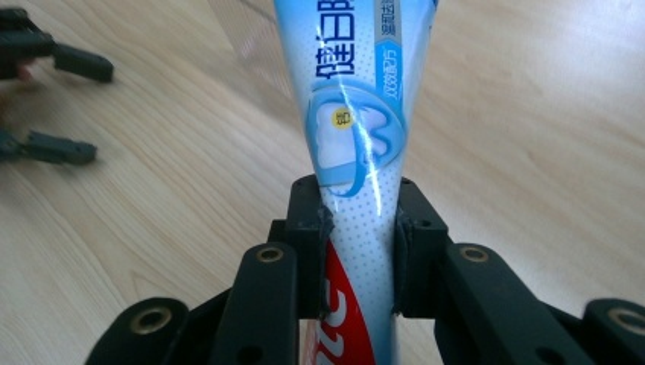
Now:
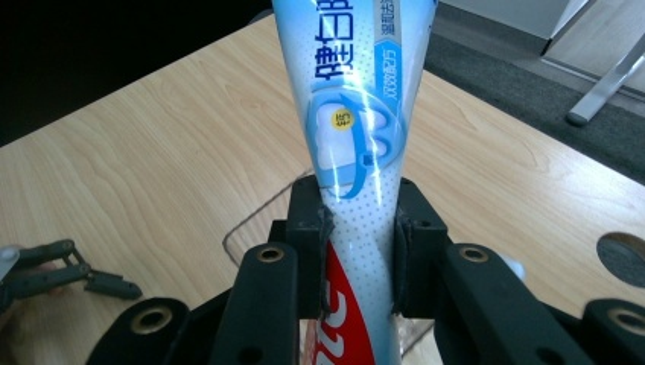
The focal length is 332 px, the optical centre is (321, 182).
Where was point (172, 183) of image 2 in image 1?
out of view
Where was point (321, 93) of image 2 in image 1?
moved
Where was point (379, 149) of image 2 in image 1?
moved
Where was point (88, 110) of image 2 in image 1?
out of view
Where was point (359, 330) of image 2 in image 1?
moved
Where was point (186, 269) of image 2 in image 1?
[155, 52]
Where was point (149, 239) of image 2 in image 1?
[112, 35]
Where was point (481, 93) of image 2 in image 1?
out of view
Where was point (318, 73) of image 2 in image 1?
moved
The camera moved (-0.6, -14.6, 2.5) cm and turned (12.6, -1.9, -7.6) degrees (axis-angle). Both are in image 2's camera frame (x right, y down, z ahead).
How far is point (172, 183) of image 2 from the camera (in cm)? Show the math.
Match in image 1: out of view, so can't triangulate
Depth ≈ 35.3 cm
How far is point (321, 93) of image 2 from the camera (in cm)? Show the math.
Match in image 1: it moved, so can't triangulate
Depth ≈ 7.8 cm
